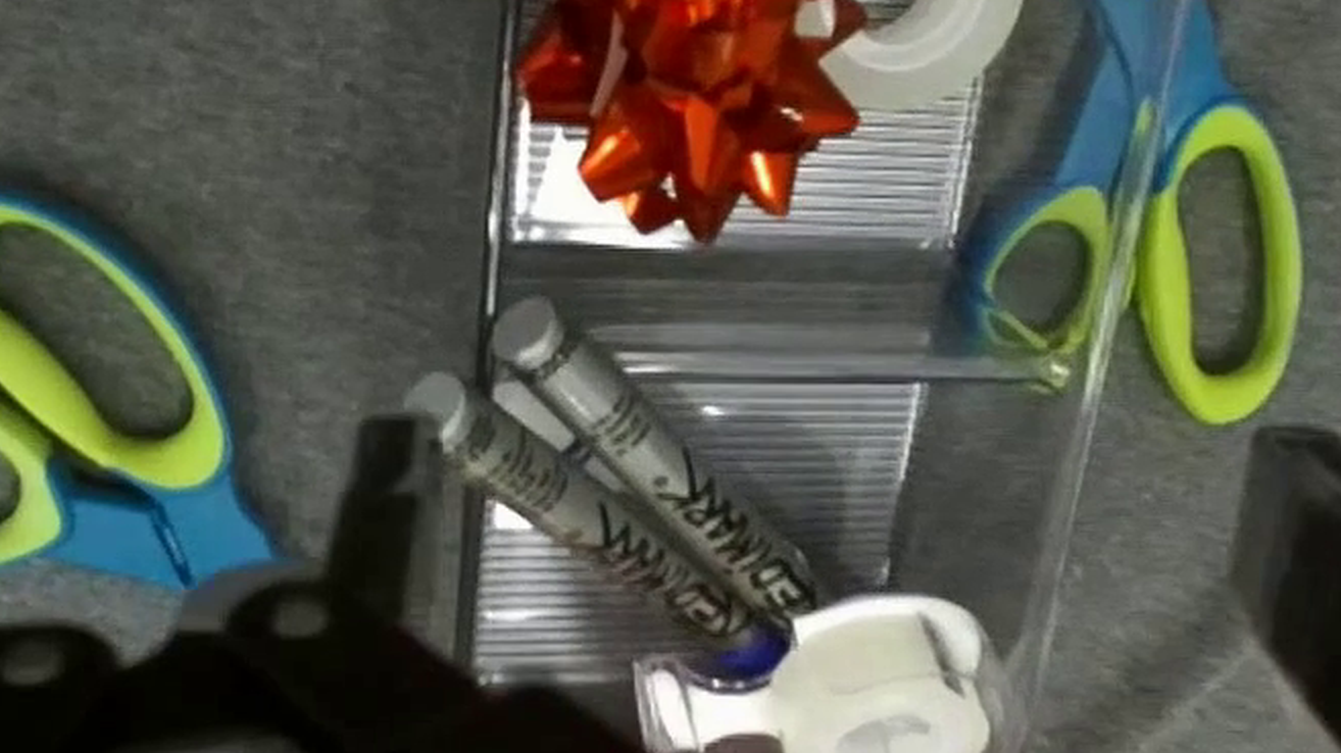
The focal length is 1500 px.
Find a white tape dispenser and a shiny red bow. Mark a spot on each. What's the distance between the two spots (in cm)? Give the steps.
White tape dispenser: pixel (890, 703), depth ≈ 32.1 cm
Shiny red bow: pixel (699, 49), depth ≈ 24.6 cm
Offset across the image ≈ 13.5 cm
Depth offset = 32.1 - 24.6 = 7.5 cm
Straight-line distance = √(offset across the image² + depth offset²) = √(13.5² + 7.5²) = 15.4 cm
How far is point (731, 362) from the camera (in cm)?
34.2
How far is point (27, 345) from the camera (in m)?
0.306
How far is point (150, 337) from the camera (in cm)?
31.9
